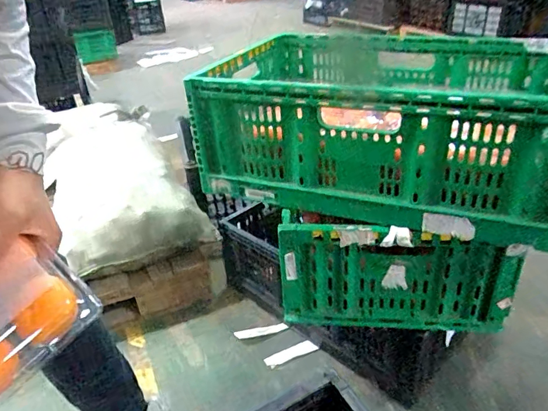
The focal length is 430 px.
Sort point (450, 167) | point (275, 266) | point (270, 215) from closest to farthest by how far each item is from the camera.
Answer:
point (450, 167) < point (275, 266) < point (270, 215)

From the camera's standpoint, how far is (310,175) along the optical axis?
2.254 ft

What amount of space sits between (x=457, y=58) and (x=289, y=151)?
0.438m

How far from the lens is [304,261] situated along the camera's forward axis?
28.20 inches

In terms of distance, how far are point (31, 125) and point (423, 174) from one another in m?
0.479

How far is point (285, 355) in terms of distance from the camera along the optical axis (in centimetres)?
97.7

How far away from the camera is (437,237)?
2.059 feet

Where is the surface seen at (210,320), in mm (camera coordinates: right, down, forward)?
(-156, 282, 1064)

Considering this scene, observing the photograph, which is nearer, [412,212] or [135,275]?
[412,212]

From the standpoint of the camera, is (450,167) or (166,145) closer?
(450,167)

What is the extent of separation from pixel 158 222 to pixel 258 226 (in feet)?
0.865

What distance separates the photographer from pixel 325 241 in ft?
2.235

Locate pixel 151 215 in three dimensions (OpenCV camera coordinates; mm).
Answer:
(-288, 23, 1020)

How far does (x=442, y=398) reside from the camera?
83.6 cm

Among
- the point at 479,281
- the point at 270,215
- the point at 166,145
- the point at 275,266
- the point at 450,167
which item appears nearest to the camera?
the point at 450,167

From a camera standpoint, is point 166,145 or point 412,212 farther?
point 166,145

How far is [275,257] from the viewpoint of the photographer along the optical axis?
39.47 inches

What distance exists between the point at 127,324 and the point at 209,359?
22.8 cm

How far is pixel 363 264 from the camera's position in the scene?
0.697 meters

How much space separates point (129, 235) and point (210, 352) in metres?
0.329

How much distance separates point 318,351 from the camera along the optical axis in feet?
3.172

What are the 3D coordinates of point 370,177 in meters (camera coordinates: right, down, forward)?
(0.146, -0.042, 0.650)

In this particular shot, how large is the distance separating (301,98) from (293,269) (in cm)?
27.9
